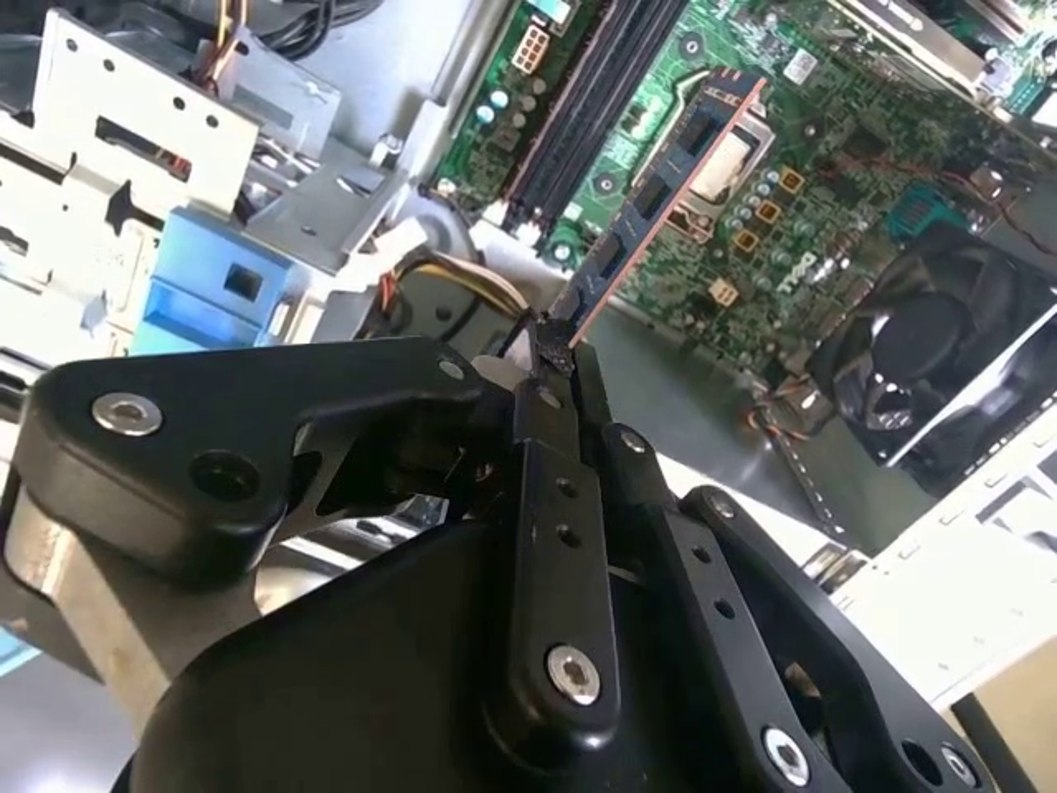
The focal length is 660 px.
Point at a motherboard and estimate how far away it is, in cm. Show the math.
Position in the image: (856, 152)
Opposite edges: (441, 192), (1011, 192)
Size in pixels = 1011 − 441 = 570 px
True size ≈ 28.2 cm
Depth = focal length × true size ÷ size in pixels = 660 × 28.2 ÷ 570 = 32.7 cm
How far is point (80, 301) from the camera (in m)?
0.223
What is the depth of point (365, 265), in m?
0.250
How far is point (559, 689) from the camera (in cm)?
6.1
